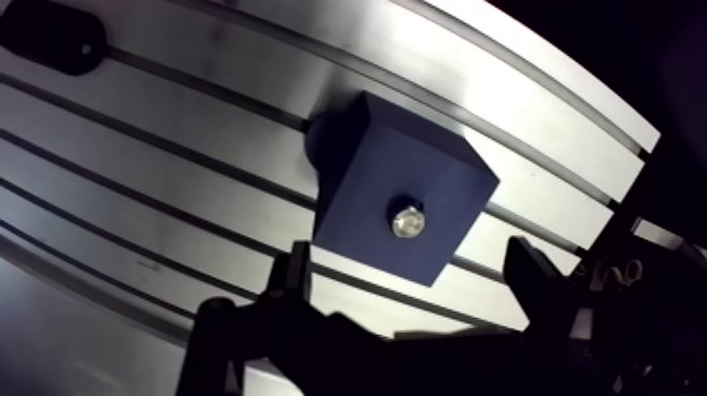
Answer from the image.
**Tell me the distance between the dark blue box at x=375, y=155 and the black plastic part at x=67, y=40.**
0.220 meters

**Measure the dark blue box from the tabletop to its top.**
0.071 meters

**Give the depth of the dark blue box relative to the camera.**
0.189 meters

